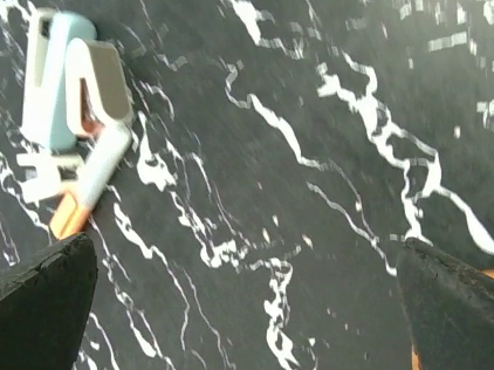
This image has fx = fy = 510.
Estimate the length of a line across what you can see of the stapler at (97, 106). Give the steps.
Actual span ≈ 13.5 cm
Endpoints: (87, 218), (103, 42)
Span in the image = √((103 − 87)² + (218 − 42)²) = 177 px
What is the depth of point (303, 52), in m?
0.275
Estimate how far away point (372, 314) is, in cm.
26.0
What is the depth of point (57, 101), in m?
0.378
